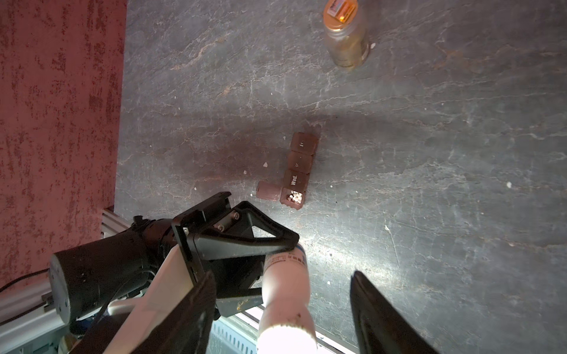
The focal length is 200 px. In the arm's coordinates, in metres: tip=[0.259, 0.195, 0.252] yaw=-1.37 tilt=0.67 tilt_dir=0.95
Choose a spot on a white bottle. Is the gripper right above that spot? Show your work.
White bottle: pixel (286, 331)
Spot straight below the gripper: (351, 207)
Error right in the picture ≈ 0.002 m
Error up in the picture ≈ -0.024 m
Picture right, in the arm's axes = (cos(yaw), sin(yaw)) = (cos(-1.37), sin(-1.37)) = (0.199, -0.980)
Picture up, in the arm's axes = (-sin(yaw), cos(yaw)) = (0.980, 0.199)
Move = error right · picture right + error up · picture up = 0.002 · (0.199, -0.980) + (-0.024) · (0.980, 0.199) = (-0.023, -0.007) m
Goal = tip + move = (0.259, 0.195) + (-0.023, -0.007) = (0.236, 0.188) m
Distance to move = √((-0.023)² + (-0.007)²) = 0.024 m
Lined up (within 0.02 m)? 0.024 ≥ 0.02, so no
